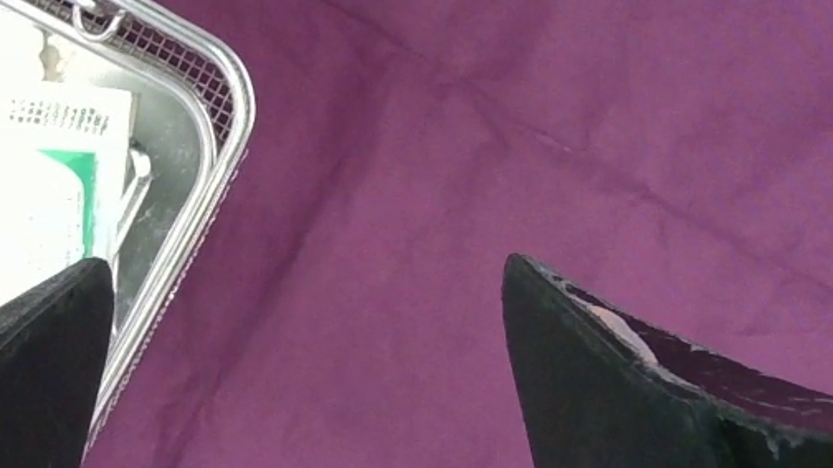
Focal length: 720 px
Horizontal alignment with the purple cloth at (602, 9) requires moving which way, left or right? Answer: Right!
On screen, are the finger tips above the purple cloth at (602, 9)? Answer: No.
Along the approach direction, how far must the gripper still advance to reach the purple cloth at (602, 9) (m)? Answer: 0.148 m from the fingertips.
